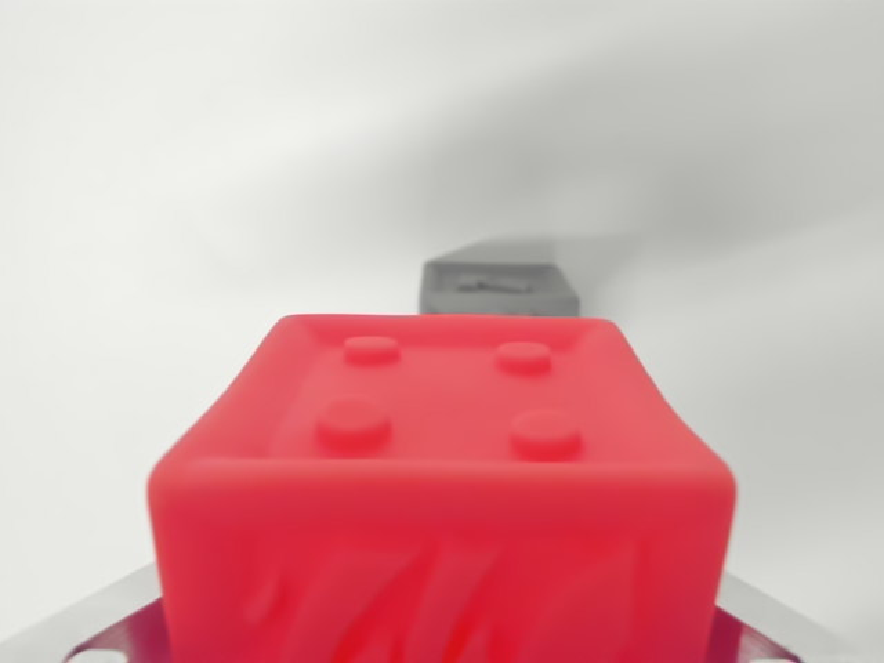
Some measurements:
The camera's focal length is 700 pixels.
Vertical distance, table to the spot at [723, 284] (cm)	0.0
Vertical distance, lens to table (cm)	27.6
